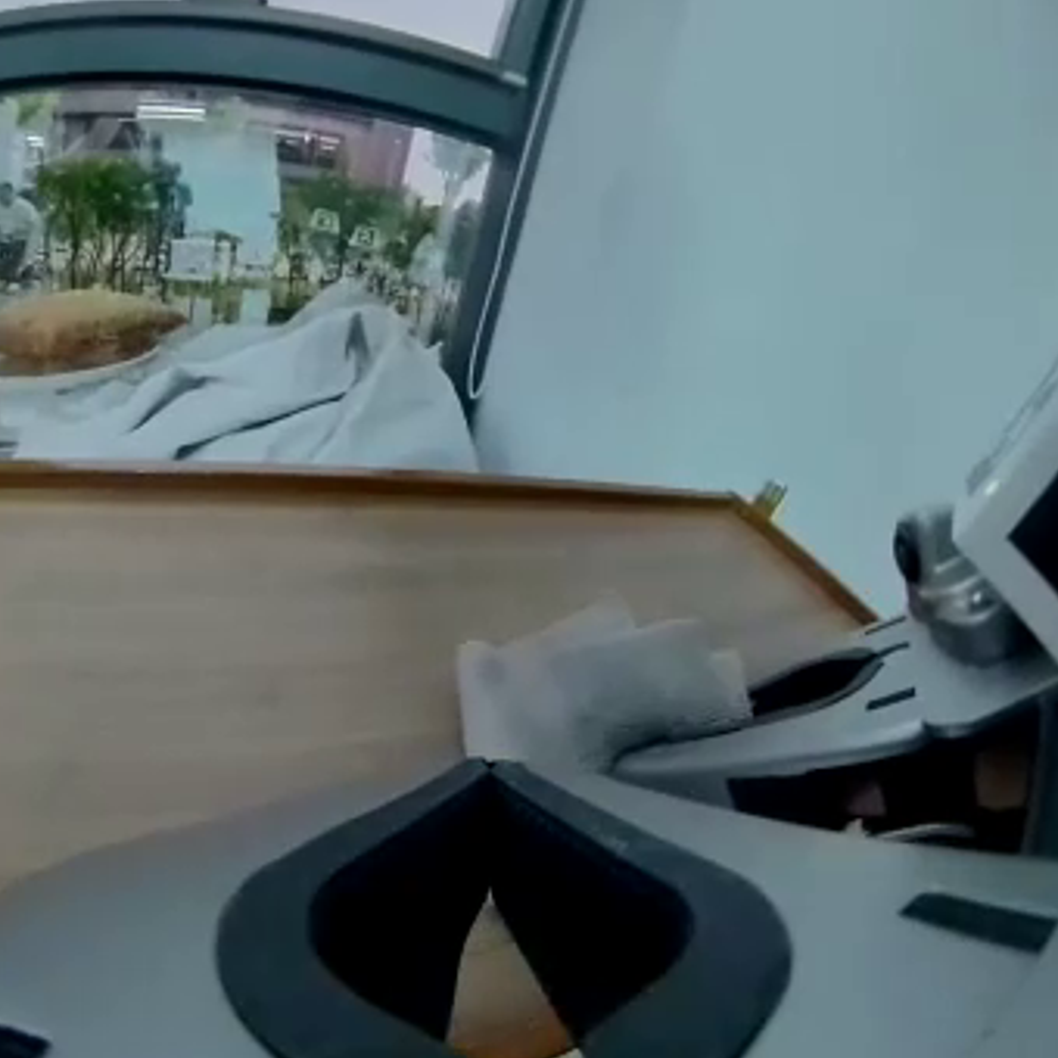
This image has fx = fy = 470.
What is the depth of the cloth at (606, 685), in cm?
16.6
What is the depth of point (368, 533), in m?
0.260
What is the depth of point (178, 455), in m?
0.461
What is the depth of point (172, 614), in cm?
18.2
